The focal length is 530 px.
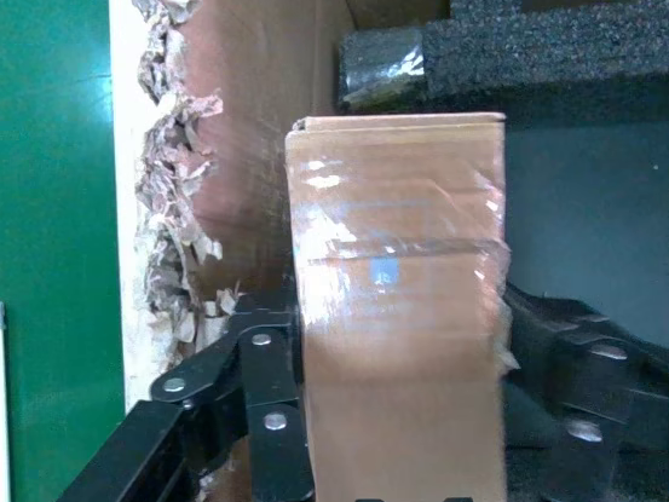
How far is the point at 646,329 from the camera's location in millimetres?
368

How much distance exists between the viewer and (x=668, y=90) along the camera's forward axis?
11.55 inches

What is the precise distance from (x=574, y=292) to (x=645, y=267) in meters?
0.052

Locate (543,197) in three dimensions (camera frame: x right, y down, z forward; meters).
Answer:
(0.154, -0.039, 0.384)

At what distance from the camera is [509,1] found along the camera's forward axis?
0.289 meters

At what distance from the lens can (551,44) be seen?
280 millimetres

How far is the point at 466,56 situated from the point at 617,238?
0.601 ft

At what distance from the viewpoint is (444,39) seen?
0.970ft

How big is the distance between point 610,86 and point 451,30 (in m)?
0.093

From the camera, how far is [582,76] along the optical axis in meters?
0.277

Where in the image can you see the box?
(398,244)

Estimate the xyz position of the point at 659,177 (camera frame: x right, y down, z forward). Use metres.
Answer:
(0.231, -0.052, 0.366)

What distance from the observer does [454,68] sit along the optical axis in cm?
29.3

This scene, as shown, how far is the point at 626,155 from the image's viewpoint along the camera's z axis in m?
0.370
